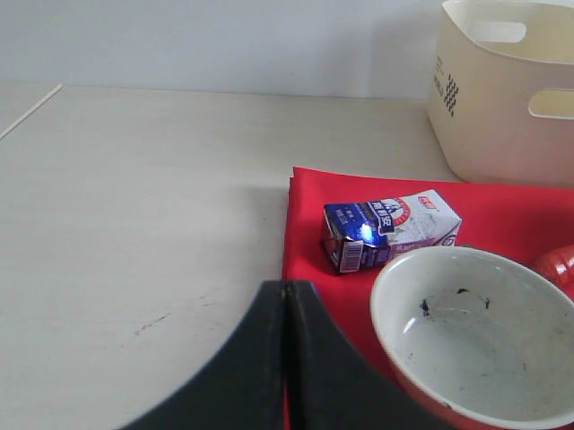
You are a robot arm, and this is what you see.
> Which has the larger depth value, the bowl seen at (x=475, y=332) or the point at (x=169, y=30)?
The point at (x=169, y=30).
> Does the point at (x=124, y=130) appear deeper in the image than the point at (x=250, y=247)? (Y/N)
Y.
> farther from camera: the point at (x=548, y=323) or the point at (x=508, y=115)?
The point at (x=508, y=115).
> how far away is the point at (x=345, y=53) from the camera in this shot
Measure in cm.
62.7 cm.
> Please determine how far apart the point at (x=508, y=115) and the bowl seen at (x=475, y=332) are. Measure in cm.
21.4 cm.
> Quick one: depth of the point at (x=334, y=124), in cm?
59.0 cm.
